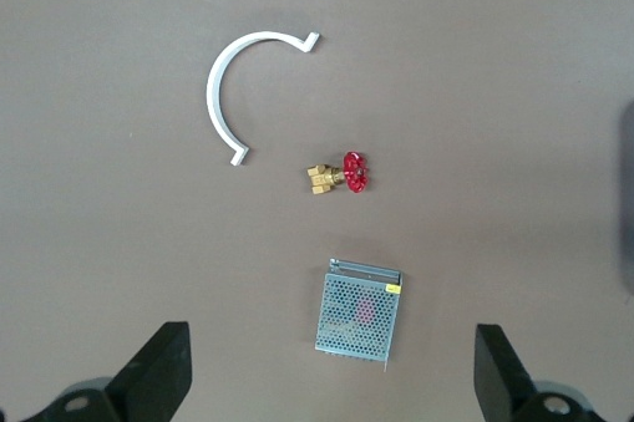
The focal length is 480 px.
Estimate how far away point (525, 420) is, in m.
0.10
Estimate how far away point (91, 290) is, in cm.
69.3
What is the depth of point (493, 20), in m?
0.60
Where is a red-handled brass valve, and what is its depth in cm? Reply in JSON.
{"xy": [324, 176], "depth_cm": 62.0}
